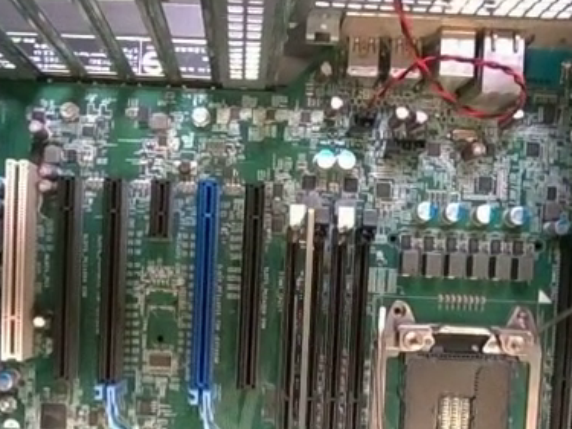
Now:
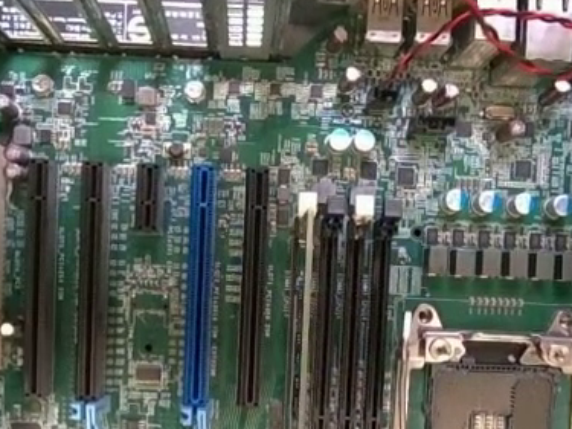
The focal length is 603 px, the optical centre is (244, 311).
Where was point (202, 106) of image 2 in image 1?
[206, 129]
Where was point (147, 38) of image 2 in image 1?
[159, 71]
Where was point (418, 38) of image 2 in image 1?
[392, 73]
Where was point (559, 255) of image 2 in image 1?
[515, 259]
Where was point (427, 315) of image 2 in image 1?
[402, 310]
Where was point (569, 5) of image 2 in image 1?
[519, 47]
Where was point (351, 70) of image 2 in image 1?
[335, 100]
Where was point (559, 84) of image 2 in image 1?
[514, 112]
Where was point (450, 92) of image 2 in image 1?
[420, 118]
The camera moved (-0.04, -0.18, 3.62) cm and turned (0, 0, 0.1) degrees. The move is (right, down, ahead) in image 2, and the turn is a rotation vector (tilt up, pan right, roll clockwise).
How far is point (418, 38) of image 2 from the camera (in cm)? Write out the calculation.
Match in image 1: (392, 73)
Lens distortion: small
With the camera's turn undone = (392, 73) rotated by (0, 0, -0.1) degrees = (392, 73)
Shift in y = 73 - 38 = 35 px
Pixels from centre = 73 - 311 = -238 px
Depth = (focal length * move down - pixels from centre * move ahead) / shift = (603 * (-0.18) - (-238) * 3.62) / 35 = (-108.54 - (-861.56)) / 35 = 753.02 / 35 = 21.5 cm
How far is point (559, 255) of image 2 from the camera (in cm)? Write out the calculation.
Match in image 1: (515, 259)
Lens distortion: small
With the camera's turn undone = (515, 259) rotated by (0, 0, -0.1) degrees = (515, 259)
Shift in x = 515 - 559 = -44 px
Pixels from centre = 515 - 244 = 271 px
Depth = (focal length * move right - pixels from centre * move ahead) / shift = (603 * (-0.04) - 271 * 3.62) / (-44) = (-24.12 - 981.02) / (-44) = -1005.14 / (-44) = 22.8 cm
